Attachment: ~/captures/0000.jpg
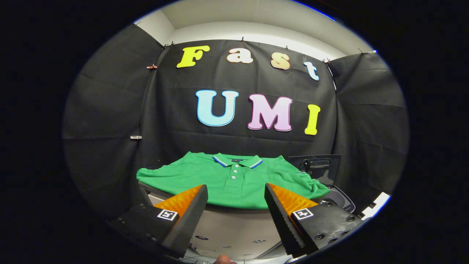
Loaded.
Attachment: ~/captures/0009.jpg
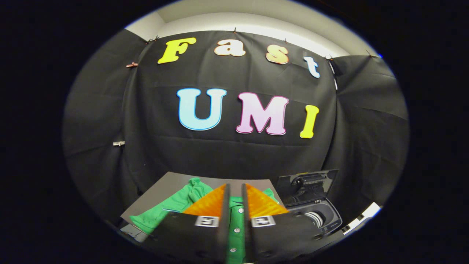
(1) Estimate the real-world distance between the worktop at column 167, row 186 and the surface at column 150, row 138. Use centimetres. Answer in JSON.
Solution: {"answer_cm": 62.6}
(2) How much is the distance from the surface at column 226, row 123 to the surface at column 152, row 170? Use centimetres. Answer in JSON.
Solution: {"answer_cm": 75.7}
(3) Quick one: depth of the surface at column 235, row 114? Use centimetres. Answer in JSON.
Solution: {"answer_cm": 76.8}
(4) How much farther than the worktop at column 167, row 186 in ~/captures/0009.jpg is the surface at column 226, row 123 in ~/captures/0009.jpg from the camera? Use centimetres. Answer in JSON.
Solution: {"answer_cm": 47.3}
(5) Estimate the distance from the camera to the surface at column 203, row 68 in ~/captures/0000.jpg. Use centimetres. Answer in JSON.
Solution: {"answer_cm": 82.6}
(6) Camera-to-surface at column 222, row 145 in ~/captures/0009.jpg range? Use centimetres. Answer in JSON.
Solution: {"answer_cm": 79.8}
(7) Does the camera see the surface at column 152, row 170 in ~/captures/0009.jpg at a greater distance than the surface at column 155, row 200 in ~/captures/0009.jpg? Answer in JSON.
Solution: {"answer": true}
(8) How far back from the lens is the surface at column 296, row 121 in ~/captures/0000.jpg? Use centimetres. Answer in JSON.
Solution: {"answer_cm": 91.2}
